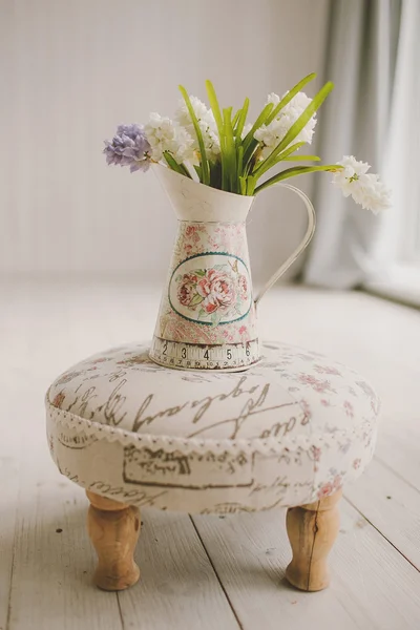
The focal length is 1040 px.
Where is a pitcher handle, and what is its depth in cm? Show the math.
Pixel: (299, 246)
Edge pixels: (256, 306), (309, 198)
Apparent size = sqrt((309 - 256)^2 + (306 - 198)^2) = 120 px
True size: about 11.5 cm
Distance = focal length * true size / apparent size = 1040 * 11.5 / 120 = 99.7 cm
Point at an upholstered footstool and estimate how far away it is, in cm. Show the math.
Pixel: (210, 446)
Edge pixels: (49, 446), (371, 446)
Apparent size = 371 - 49 = 322 px
True size: about 27.2 cm
Distance = focal length * true size / apparent size = 1040 * 27.2 / 322 = 87.9 cm
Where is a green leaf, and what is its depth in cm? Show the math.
Pixel: (219, 130)
Edge pixels: (210, 81), (227, 189)
Apparent size = sqrt((227 - 210)^2 + (189 - 81)^2) = 109 px
True size: about 9.8 cm
Distance = focal length * true size / apparent size = 1040 * 9.8 / 109 = 93.5 cm
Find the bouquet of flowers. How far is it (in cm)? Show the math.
Pixel: (243, 145)
Edge pixels: (106, 141), (379, 179)
Apparent size = sqrt((379 - 106)^2 + (179 - 141)^2) = 276 px
True size: about 25.2 cm
Distance = focal length * true size / apparent size = 1040 * 25.2 / 276 = 95.0 cm
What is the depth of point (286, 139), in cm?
93.4
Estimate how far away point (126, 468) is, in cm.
86.4
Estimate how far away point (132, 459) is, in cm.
86.0
